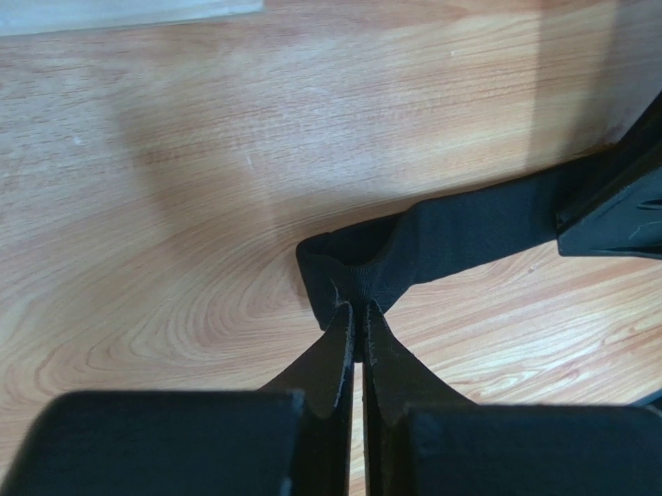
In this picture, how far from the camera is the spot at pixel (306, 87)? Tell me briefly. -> Along the camera's viewing axis, the spot at pixel (306, 87) is 14.4 centimeters out.
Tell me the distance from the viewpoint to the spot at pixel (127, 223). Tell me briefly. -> From the viewpoint of this photo, the spot at pixel (127, 223) is 14.3 centimeters away.
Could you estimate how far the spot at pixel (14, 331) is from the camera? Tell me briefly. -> Seen from the camera, the spot at pixel (14, 331) lies at a depth of 14.5 centimeters.
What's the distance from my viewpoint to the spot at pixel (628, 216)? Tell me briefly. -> The distance between the lens and the spot at pixel (628, 216) is 16.1 centimeters.
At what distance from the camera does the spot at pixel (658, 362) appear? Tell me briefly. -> The range from the camera to the spot at pixel (658, 362) is 29.5 centimeters.
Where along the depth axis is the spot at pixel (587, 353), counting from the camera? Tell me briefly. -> The spot at pixel (587, 353) has a depth from the camera of 25.9 centimeters.
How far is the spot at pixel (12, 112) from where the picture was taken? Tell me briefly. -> The range from the camera to the spot at pixel (12, 112) is 12.3 centimeters.
